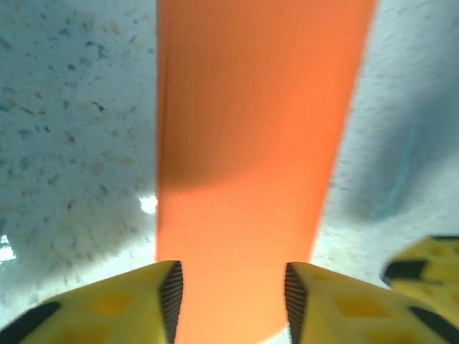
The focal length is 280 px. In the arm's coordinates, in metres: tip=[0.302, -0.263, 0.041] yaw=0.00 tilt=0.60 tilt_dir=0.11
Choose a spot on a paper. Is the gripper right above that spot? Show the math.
Paper: pixel (251, 143)
Where the gripper would land: (192, 230)
Gap right in the image ≈ 0.029 m
Gap up in the image ≈ 0.033 m
Image right, in the arm's axes = (cos(yaw), sin(yaw)) = (cos(0.00), sin(0.00)) = (1.000, 0.000)
Image up, in the arm's axes = (-sin(yaw), cos(yaw)) = (0.000, 1.000)
Move = gap right × image right + gap up × image up = 0.029 × (1.000, 0.000) + 0.033 × (0.000, 1.000) = (0.029, 0.033) m
New position = tip + move = (0.302, -0.263) + (0.029, 0.033) = (0.331, -0.230) m
Length of the move = √(0.029² + 0.033²) = 0.044 m
Lined up (within 0.02 m)? 0.044 ≥ 0.02, so no
